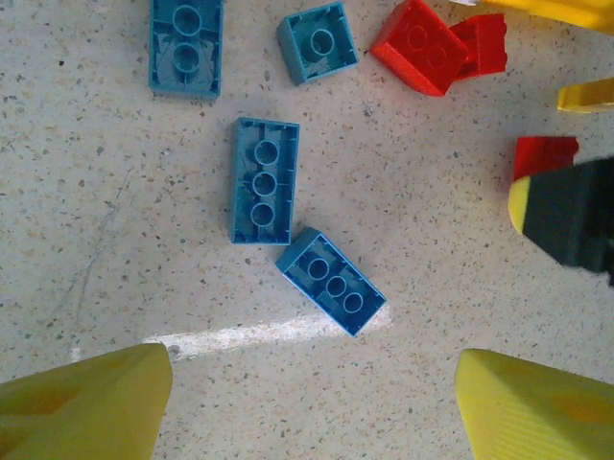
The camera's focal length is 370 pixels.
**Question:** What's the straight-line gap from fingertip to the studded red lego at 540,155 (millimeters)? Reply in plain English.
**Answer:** The studded red lego at 540,155 sits 224 millimetres from the gripper's fingertips.

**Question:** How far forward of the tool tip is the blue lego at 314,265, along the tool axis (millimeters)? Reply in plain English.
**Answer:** The approach-axis offset between the TCP and the blue lego at 314,265 is 116 millimetres.

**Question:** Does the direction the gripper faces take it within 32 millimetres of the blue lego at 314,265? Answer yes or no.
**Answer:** no

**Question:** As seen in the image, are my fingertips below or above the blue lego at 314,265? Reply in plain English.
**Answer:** The fingertips appear below the blue lego at 314,265 in the image.

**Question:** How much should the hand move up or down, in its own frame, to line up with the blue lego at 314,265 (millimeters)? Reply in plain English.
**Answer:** In the tool frame, the vertical correction needed to align with the blue lego at 314,265 is 44 millimetres down.

